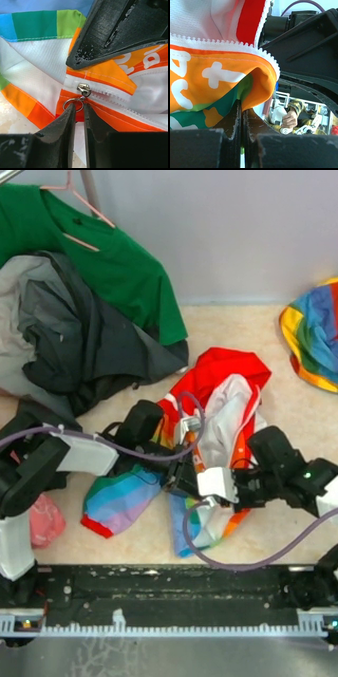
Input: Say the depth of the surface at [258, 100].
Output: I'd say 11.4 centimeters.
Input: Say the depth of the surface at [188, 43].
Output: I'd say 9.4 centimeters.
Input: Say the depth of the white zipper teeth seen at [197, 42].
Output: I'd say 9.6 centimeters.
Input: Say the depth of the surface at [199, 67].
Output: I'd say 10.0 centimeters.
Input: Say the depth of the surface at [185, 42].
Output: I'd say 9.3 centimeters.
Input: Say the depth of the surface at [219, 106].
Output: I'd say 13.2 centimeters.
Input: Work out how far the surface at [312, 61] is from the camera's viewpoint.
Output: 14.2 centimeters from the camera.
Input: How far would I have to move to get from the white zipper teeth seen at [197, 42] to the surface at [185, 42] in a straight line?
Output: Close to 0.7 centimeters.
